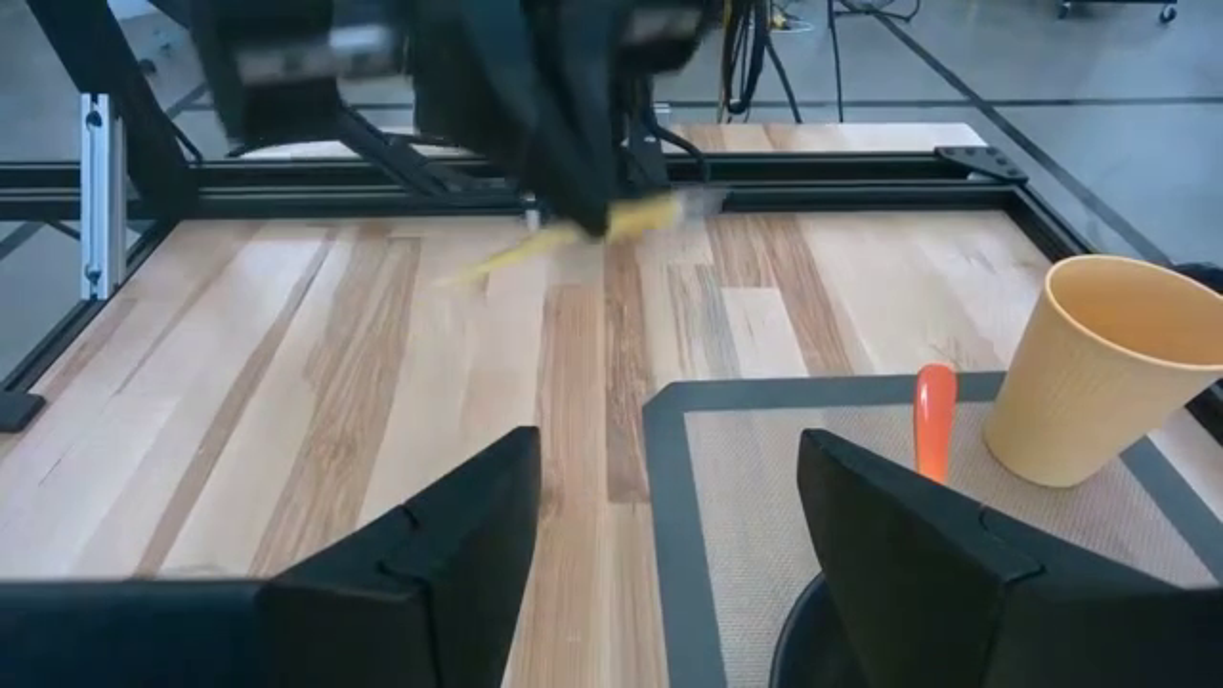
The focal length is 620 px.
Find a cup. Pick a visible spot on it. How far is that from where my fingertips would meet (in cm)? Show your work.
Where the fingertips would meet: pixel (672, 454), depth ≈ 10.9 cm
Cup: pixel (1118, 356), depth ≈ 26.2 cm
Forward = object depth - fingertip depth = 26.2 - 10.9 = 15.3 cm
Right of the fingertips ≈ 20.6 cm
Down from the fingertips ≈ -1.5 cm
Distance = √(forward² + right² + down²) = √(15.3² + 20.6² + (-1.5)²) = 25.7 cm
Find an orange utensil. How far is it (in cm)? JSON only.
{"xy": [937, 379], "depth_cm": 24.0}
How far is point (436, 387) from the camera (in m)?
0.390
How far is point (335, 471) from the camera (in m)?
0.344
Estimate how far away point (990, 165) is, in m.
0.557
